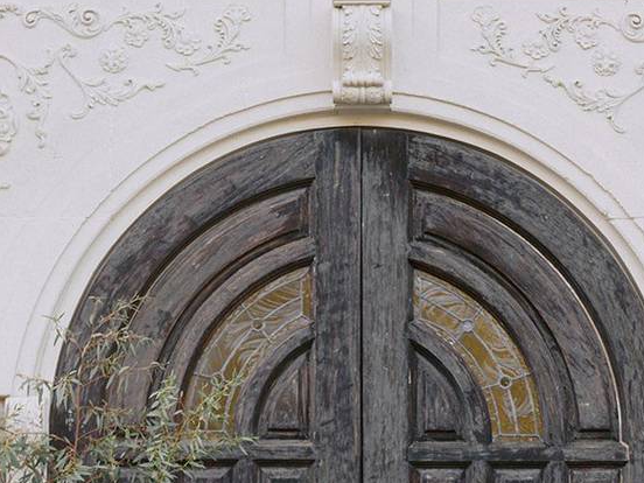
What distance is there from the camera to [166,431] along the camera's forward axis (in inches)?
263

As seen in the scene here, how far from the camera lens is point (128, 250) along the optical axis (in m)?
7.04

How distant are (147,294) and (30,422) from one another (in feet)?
2.04

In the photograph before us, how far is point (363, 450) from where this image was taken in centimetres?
693

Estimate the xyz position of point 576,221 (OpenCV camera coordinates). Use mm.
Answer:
(908, -73, 7046)

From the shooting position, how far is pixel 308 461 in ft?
22.8

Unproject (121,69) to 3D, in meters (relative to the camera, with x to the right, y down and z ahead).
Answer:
(-0.71, -0.61, 7.06)

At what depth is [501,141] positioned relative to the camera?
7.04 metres

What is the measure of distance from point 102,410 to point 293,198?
40.9 inches

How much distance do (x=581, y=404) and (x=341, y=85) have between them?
4.59 ft

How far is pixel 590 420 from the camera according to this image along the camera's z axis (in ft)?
22.7

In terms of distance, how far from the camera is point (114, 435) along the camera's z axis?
22.3ft

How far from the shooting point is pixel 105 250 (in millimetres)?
7022

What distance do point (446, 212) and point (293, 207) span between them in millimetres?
547

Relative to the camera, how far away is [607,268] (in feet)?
23.0

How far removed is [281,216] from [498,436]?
1.10m

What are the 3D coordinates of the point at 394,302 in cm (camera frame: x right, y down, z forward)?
(26, 22, 701)

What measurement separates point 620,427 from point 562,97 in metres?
1.18
